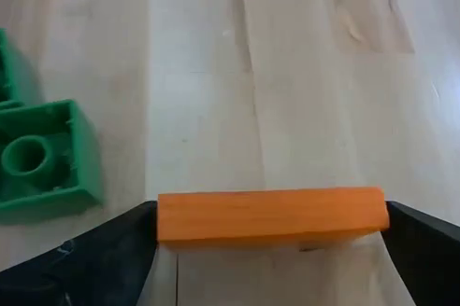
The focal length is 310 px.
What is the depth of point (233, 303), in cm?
10.4
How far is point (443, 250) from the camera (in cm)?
7.9
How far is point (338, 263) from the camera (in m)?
0.113
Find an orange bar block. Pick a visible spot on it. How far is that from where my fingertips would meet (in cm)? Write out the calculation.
Where the fingertips would meet: pixel (277, 217), depth ≈ 10.9 cm
Orange bar block: pixel (259, 218), depth ≈ 9.0 cm
Forward = object depth − fingertip depth = 9.0 − 10.9 = -1.9 cm
Right of the fingertips ≈ -0.7 cm
Down from the fingertips ≈ -0.3 cm
Total distance = √(forward² + right² + down²) = √((-1.9)² + (-0.7)² + (-0.3)²) = 2.0 cm
